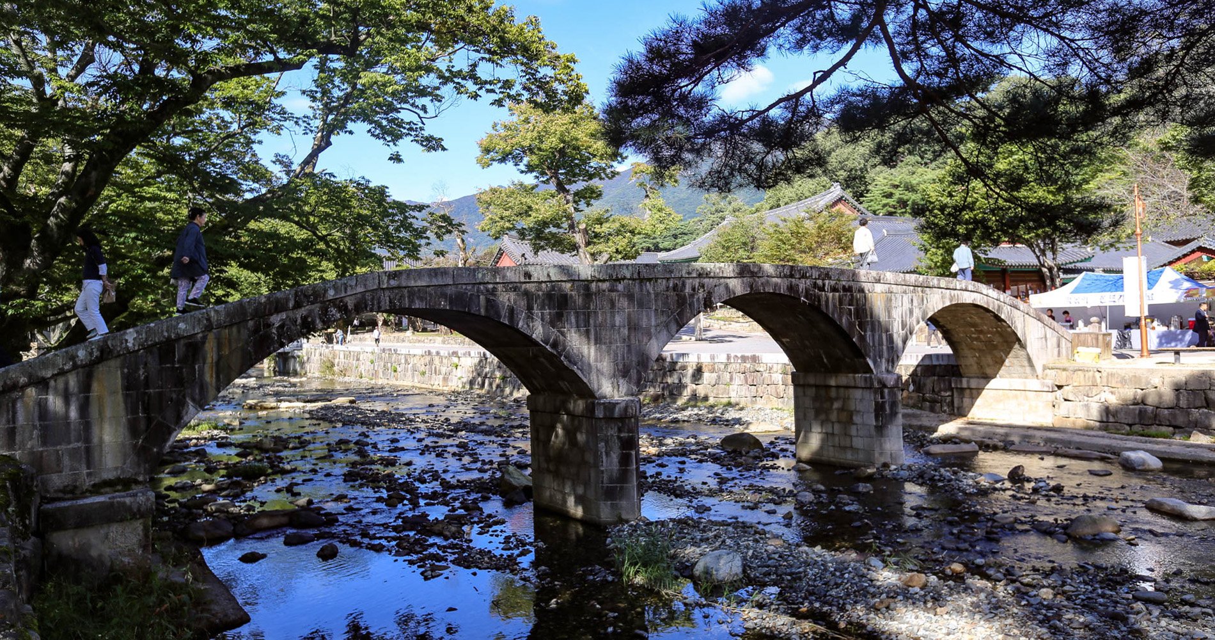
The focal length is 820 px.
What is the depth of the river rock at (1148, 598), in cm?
859.4
